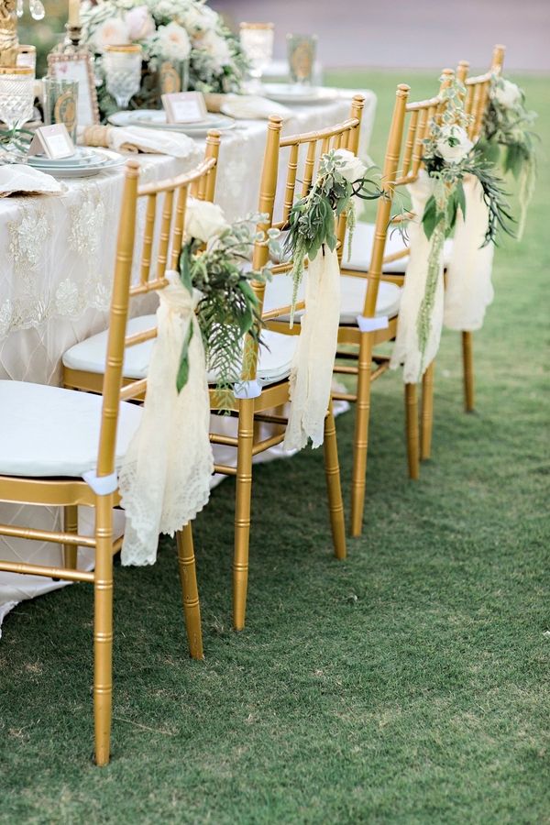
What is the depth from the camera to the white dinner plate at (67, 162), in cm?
368.2
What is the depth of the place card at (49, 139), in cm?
372.0
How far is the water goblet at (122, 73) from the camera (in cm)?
457.5
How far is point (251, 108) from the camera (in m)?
4.897
